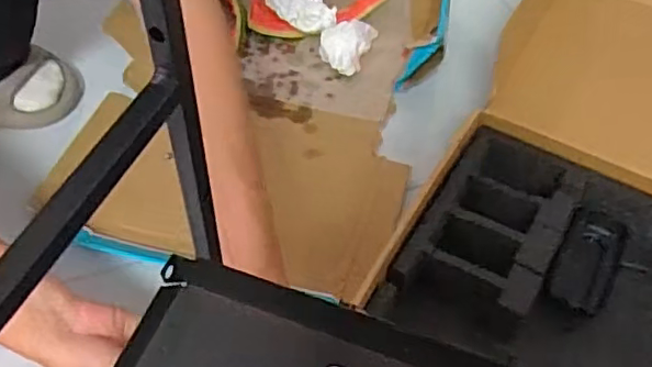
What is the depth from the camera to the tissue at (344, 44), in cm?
79.3
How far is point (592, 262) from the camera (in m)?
0.574
